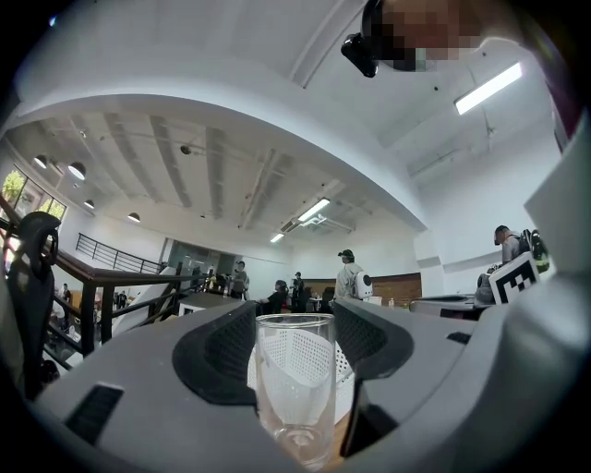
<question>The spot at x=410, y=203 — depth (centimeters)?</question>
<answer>175.6 centimeters</answer>
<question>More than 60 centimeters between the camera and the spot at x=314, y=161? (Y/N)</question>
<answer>Y</answer>
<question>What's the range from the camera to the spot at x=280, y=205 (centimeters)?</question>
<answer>448.2 centimeters</answer>
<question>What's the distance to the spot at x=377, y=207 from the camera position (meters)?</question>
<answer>3.440 meters</answer>
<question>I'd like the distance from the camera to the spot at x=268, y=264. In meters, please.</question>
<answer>6.449 meters</answer>
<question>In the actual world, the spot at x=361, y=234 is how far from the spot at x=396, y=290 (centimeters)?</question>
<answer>178.5 centimeters</answer>
